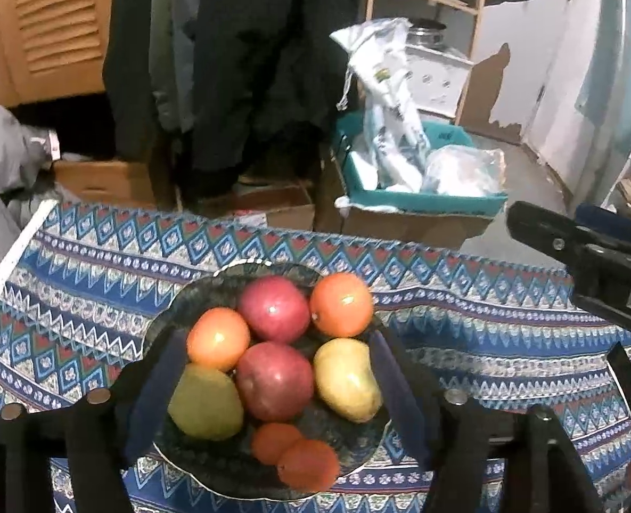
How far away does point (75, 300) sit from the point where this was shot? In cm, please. approximately 32.0 centimeters
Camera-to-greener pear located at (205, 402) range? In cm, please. approximately 22.4 centimeters
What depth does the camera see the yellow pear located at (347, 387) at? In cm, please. approximately 25.4 centimeters
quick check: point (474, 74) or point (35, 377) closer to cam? point (35, 377)
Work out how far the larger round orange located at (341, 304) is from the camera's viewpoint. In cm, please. approximately 29.0 centimeters
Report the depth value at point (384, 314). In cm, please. approximately 37.2 centimeters
